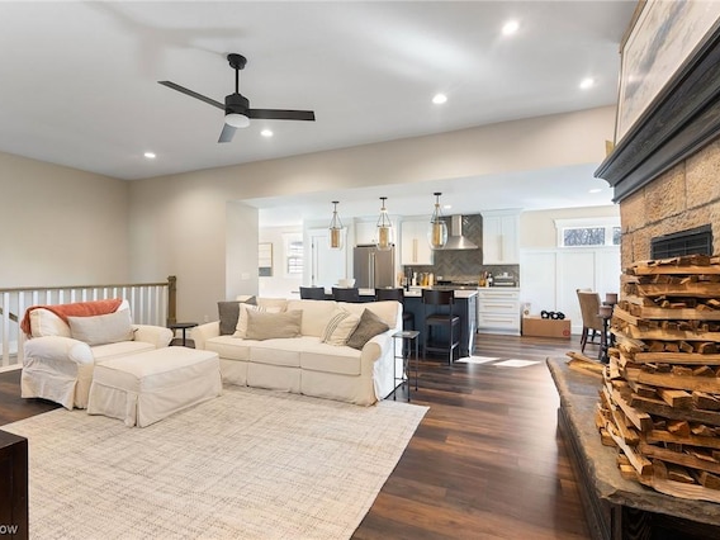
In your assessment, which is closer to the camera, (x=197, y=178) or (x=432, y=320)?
(x=432, y=320)

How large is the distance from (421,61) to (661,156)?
5.98 feet

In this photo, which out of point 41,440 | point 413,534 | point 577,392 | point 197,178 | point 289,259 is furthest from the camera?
point 289,259

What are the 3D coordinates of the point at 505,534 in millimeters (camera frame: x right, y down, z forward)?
(696, 1268, 1694)

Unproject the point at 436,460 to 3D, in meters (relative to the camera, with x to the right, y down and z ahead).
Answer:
(0.51, 1.27, 2.34)

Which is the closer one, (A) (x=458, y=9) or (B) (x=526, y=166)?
(A) (x=458, y=9)

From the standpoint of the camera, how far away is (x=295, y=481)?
2095mm

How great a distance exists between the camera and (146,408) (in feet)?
9.19

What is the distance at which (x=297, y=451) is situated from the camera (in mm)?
2430

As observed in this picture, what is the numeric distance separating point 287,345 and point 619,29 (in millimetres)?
3761

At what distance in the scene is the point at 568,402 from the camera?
1979 millimetres

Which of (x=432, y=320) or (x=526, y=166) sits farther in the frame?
(x=432, y=320)

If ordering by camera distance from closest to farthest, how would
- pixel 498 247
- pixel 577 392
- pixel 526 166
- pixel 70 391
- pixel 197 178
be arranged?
pixel 577 392
pixel 70 391
pixel 526 166
pixel 197 178
pixel 498 247

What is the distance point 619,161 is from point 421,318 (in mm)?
3390

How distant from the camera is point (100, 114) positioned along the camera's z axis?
3.82 meters

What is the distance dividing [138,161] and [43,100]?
1973 mm

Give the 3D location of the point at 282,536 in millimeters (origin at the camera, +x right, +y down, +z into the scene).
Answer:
(-367, 1256, 1655)

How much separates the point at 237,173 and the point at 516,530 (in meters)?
5.50

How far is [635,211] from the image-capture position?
8.05ft

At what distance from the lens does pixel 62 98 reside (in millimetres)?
3432

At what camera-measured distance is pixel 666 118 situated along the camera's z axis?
164cm

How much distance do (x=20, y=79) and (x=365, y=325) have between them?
382cm

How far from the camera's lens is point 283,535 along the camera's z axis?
1.66 meters
